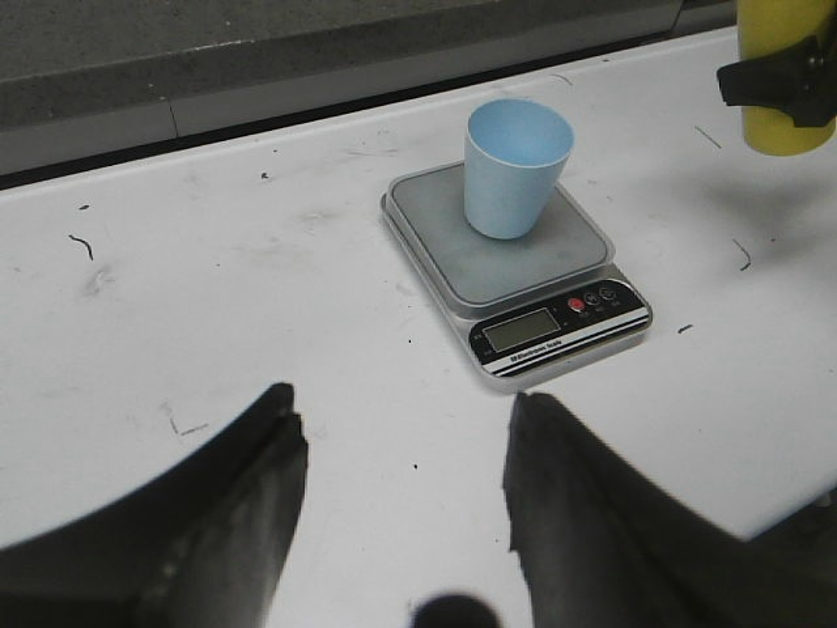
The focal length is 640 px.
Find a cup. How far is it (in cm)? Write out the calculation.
Location: (518, 140)
Edges: (476, 229), (534, 103)
Size in the image = sqrt((534 - 476)^2 + (229 - 103)^2) = 139 px
Actual size ≈ 9.9 cm
Depth = focal length * actual size / size in the image = 640 * 9.9 / 139 = 45.6 cm
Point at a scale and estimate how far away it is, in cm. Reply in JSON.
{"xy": [539, 304], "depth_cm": 47.1}
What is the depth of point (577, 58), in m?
0.749
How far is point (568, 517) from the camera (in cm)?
9.4
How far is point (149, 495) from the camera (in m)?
0.078
